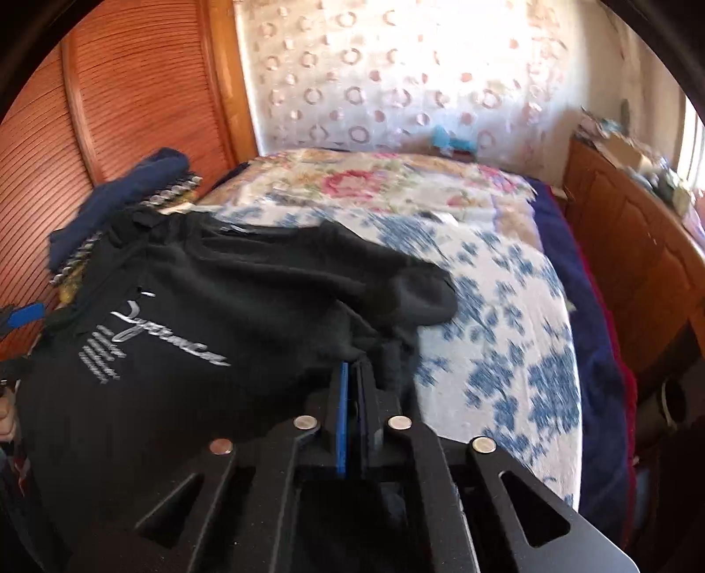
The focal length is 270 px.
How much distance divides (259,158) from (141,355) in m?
1.40

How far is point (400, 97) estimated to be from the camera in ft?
4.66

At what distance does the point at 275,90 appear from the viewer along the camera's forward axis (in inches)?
60.82

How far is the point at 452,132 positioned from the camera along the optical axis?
1489 millimetres

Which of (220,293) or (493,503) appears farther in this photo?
(220,293)

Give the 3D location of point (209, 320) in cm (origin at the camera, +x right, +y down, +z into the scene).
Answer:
(-12.3, 1.8, 22.0)

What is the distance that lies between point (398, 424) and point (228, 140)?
1468mm

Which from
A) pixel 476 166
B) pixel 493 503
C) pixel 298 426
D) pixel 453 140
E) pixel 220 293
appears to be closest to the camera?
pixel 493 503

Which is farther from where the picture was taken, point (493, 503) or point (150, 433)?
point (150, 433)

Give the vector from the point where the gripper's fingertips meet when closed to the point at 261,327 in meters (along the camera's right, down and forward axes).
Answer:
(-0.071, -0.015, 0.082)

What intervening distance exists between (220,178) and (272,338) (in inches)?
49.36

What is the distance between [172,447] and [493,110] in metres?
2.01

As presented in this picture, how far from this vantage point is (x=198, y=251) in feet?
0.91

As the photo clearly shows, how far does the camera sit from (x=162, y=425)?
0.506 ft

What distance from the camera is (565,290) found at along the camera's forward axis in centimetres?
60.6

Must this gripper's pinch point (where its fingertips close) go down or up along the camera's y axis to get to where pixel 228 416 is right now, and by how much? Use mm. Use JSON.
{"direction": "down", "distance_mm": 43}

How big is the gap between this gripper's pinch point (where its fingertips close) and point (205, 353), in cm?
13.7

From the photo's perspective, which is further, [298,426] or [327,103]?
[327,103]

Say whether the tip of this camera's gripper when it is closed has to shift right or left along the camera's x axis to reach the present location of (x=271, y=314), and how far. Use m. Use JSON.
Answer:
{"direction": "left", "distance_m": 0.065}

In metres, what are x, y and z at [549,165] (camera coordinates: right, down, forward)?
(1.359, -0.923, 1.372)

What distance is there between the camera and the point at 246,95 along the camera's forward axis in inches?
63.74

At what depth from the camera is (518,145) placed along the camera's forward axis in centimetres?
137.9

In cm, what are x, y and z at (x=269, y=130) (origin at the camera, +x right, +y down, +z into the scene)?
(-63.0, -131.1, 180.2)

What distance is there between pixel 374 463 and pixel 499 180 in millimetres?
1406

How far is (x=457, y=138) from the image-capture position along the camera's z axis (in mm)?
1507

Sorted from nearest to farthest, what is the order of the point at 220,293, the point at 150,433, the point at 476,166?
1. the point at 150,433
2. the point at 220,293
3. the point at 476,166

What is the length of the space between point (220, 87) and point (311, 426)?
1477mm
